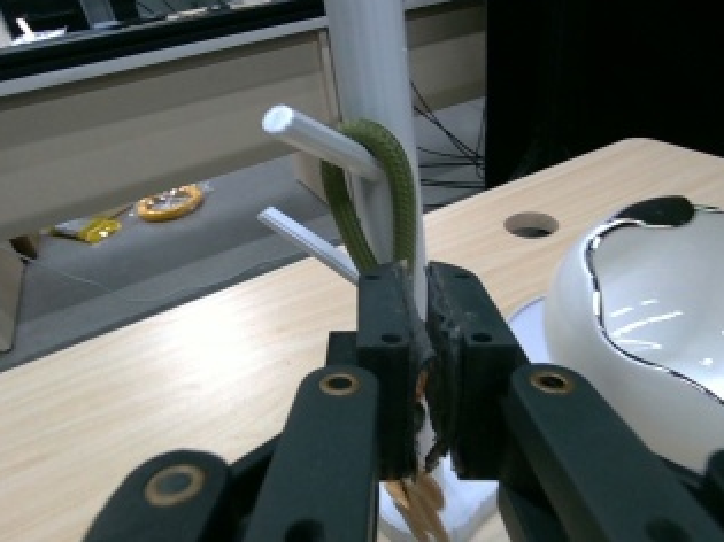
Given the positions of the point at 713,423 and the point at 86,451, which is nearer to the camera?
the point at 713,423

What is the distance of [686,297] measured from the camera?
272mm

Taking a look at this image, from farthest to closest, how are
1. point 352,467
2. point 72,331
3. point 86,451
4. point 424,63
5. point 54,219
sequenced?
1. point 424,63
2. point 72,331
3. point 54,219
4. point 86,451
5. point 352,467

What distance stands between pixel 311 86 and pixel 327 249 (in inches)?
61.45

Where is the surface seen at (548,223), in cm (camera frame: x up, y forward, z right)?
(4.5, 47.0, 17.7)

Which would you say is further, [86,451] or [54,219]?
[54,219]

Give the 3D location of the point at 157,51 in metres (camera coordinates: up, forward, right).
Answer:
(0.565, 1.287, -0.525)

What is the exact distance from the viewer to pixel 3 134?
1.265 metres

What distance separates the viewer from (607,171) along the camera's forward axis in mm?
552

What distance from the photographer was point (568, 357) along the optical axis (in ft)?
0.746

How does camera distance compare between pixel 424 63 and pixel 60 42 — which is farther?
pixel 424 63

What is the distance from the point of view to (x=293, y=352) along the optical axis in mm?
366

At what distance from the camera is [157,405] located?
0.339 metres

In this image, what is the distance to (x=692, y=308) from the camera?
271 mm

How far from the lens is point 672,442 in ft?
0.659

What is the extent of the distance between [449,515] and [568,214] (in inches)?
13.40

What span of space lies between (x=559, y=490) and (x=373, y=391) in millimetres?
26

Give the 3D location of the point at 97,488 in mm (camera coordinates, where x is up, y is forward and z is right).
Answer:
(-125, 290, -152)

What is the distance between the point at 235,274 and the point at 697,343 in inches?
62.13

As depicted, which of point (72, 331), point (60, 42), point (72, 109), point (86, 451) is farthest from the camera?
point (72, 331)

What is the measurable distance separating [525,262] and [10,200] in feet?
4.706

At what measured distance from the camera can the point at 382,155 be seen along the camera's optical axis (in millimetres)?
112

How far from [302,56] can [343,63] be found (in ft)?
5.115
